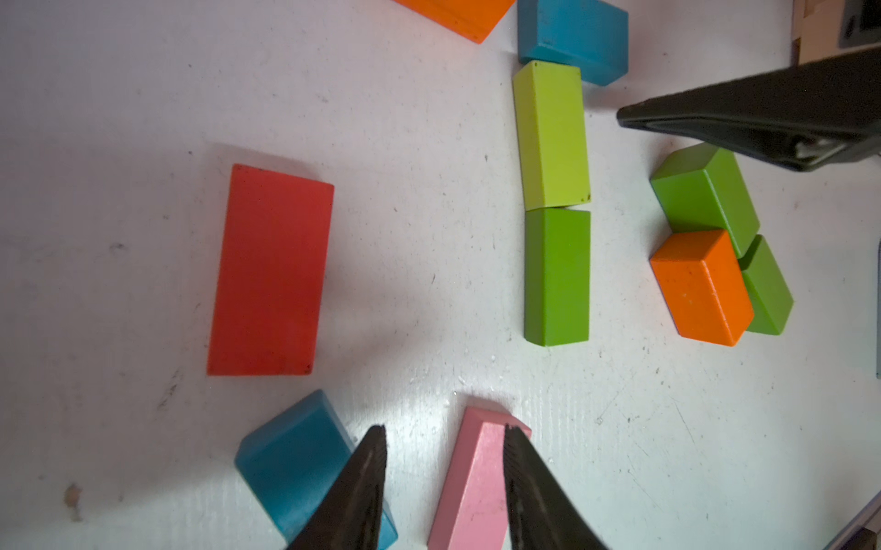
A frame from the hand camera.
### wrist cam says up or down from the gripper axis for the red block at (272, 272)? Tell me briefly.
Up, in the image.

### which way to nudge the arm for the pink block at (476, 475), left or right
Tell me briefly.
Right, as far as I can tell.

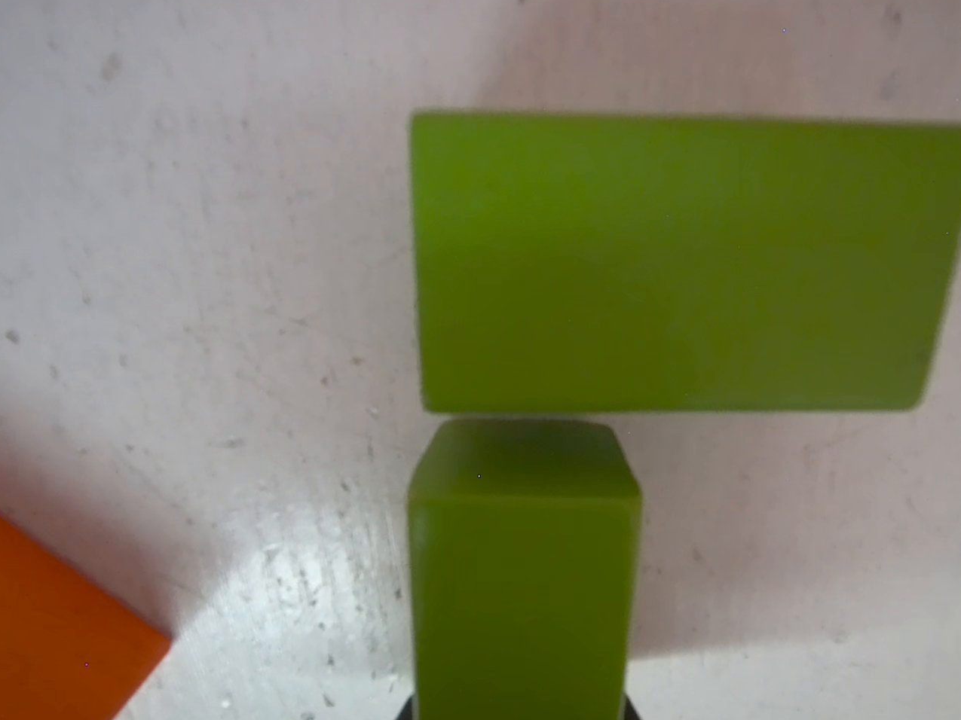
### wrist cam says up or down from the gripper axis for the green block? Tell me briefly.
Up, in the image.

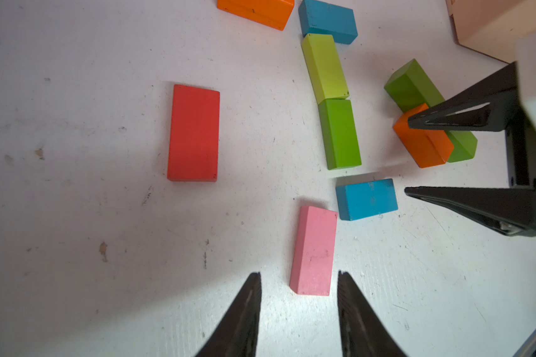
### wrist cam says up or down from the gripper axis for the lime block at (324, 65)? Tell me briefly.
Up, in the image.

